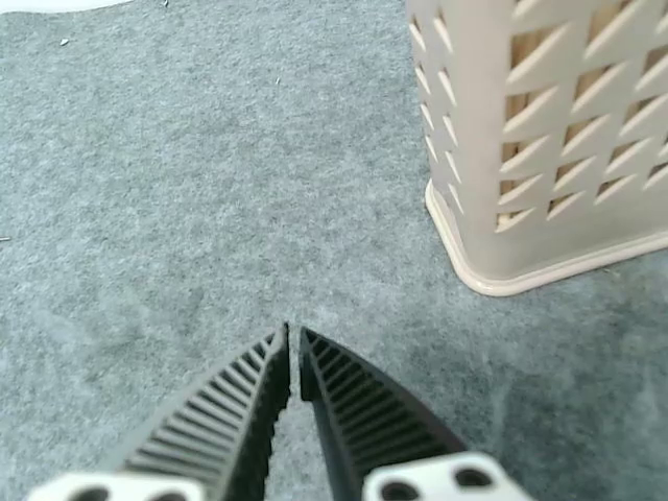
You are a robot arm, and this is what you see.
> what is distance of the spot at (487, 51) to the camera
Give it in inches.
3.8 in or so.
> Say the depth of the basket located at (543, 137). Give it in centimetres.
Looks like 11.4 cm.
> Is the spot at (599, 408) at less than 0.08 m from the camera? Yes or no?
no
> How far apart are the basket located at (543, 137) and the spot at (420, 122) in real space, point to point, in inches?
Around 4.5 in, point to point.
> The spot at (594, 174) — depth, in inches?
Looks like 5.0 in.
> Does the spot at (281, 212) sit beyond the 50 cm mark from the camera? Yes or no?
no
